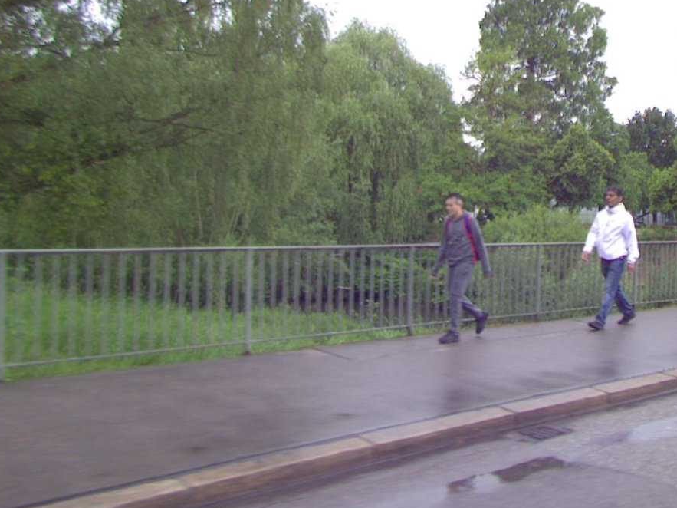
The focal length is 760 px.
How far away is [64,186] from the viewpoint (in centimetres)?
1980

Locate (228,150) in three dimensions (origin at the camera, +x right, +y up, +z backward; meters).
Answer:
(-2.95, 2.78, -21.94)

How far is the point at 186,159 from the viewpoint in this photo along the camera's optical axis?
2471cm

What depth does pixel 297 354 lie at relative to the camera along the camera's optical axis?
24.5m

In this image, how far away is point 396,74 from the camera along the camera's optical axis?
65023 millimetres

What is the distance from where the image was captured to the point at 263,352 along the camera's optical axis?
24530mm

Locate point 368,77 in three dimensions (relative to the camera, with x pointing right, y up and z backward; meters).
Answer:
(2.46, 13.66, -61.51)

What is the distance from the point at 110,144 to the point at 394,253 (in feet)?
44.4

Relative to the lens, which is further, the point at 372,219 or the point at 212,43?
the point at 372,219

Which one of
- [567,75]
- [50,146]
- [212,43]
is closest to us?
[50,146]

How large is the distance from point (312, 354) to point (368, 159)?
3491 cm

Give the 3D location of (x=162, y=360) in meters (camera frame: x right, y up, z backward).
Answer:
(-5.30, -3.15, -25.44)

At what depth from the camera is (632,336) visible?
8398mm

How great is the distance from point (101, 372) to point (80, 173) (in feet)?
21.4

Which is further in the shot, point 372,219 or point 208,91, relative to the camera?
point 372,219

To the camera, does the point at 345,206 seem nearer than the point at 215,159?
No

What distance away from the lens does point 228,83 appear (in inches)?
747

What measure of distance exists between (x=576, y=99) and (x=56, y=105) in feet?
205

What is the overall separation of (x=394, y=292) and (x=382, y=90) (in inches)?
2141

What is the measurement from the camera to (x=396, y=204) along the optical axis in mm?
59079

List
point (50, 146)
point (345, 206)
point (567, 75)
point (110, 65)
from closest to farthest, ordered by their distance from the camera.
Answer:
point (110, 65), point (50, 146), point (345, 206), point (567, 75)

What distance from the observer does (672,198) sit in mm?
53682

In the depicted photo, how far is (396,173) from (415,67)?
31.7 ft
